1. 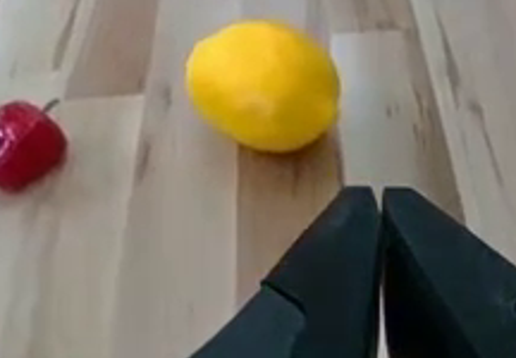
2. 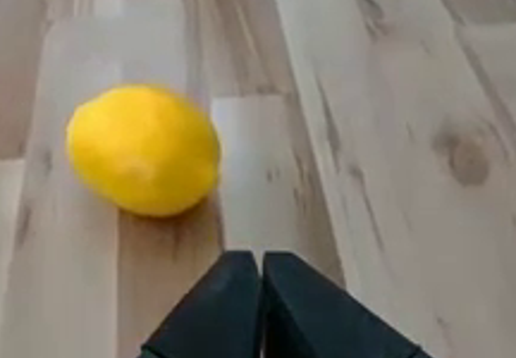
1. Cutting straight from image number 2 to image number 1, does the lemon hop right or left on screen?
right
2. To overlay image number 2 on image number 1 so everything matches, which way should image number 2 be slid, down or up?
up
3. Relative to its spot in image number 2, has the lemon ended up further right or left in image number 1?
right
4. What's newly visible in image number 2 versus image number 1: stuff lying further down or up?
up
